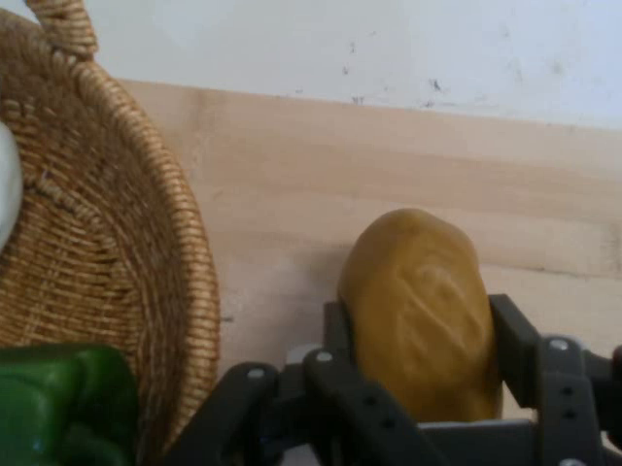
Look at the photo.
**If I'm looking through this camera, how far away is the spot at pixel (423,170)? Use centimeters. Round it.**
28

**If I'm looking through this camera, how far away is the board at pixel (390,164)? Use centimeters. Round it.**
28

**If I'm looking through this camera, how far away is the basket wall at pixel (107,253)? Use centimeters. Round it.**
26

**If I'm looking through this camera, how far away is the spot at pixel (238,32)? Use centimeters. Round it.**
31

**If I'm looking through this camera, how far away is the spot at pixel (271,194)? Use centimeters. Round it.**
27

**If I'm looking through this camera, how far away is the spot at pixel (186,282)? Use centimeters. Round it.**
19

